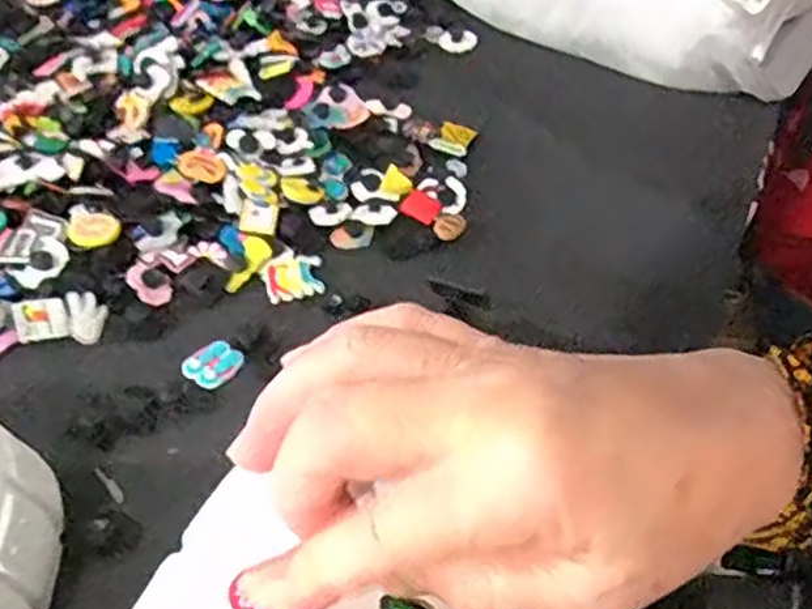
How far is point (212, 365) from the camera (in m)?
0.40
